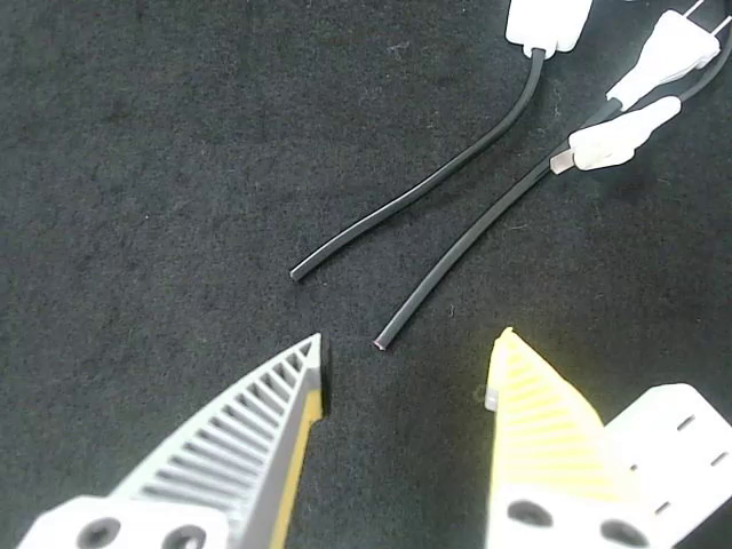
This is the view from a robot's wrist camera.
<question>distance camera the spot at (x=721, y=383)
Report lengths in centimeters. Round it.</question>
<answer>16</answer>
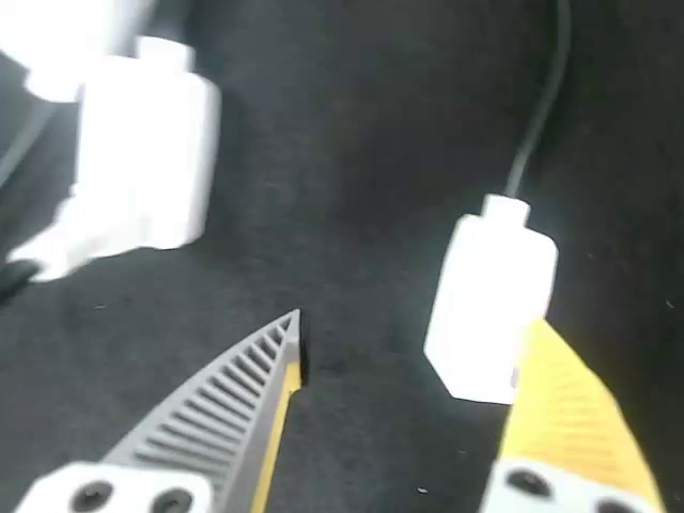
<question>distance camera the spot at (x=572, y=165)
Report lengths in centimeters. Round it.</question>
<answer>15</answer>
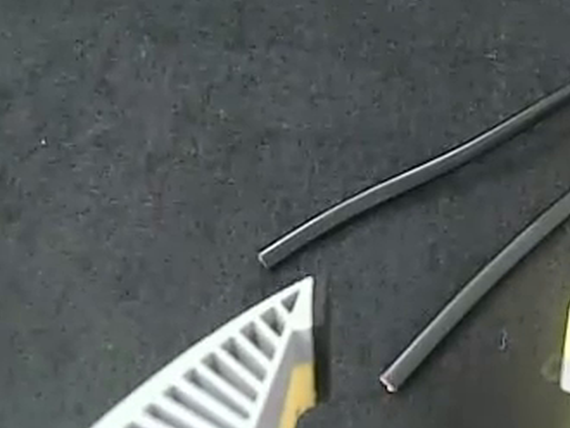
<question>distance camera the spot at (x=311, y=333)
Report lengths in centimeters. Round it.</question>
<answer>12</answer>
